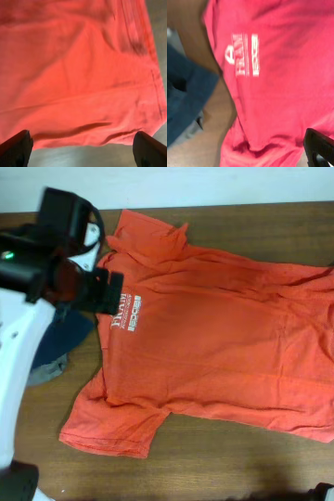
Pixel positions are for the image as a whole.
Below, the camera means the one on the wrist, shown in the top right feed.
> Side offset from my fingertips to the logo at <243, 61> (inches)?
Right: 1.1 inches
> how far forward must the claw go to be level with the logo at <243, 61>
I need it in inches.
Approximately 11.2 inches
